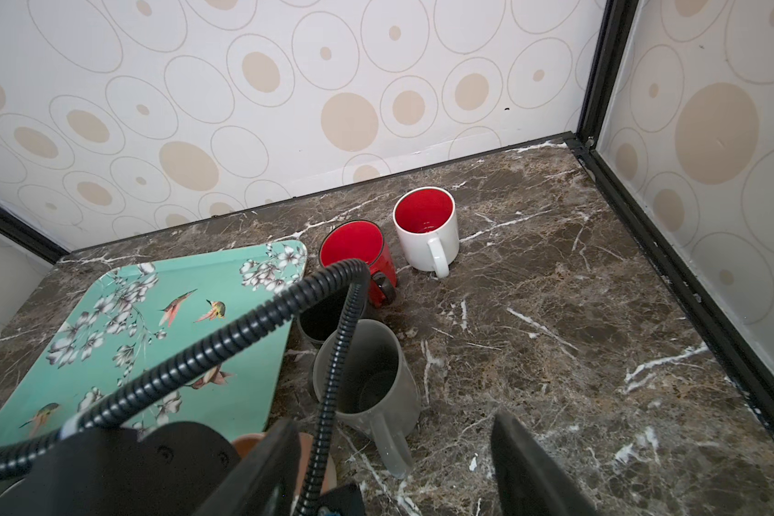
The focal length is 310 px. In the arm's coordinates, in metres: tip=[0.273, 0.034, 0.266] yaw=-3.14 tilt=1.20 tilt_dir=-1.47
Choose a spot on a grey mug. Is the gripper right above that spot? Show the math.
Grey mug: pixel (366, 379)
Where the gripper would land: (460, 505)
Error right in the image ~ -0.090 m
Error up in the image ~ 0.109 m
Image right, in the arm's axes = (cos(yaw), sin(yaw)) = (cos(-3.14), sin(-3.14)) = (-1.000, -0.002)
Image up, in the arm's axes = (-sin(yaw), cos(yaw)) = (0.002, -1.000)
Move = error right * image right + error up * image up = -0.090 * (-1.000, -0.002) + 0.109 * (0.002, -1.000) = (0.090, -0.109) m
Target = tip + move = (0.273, 0.034) + (0.090, -0.109) = (0.363, -0.075) m
Length of the move = sqrt(0.090**2 + (-0.109)**2) = 0.141 m
Lined up (within 0.02 m)? 0.141 >= 0.02, so no
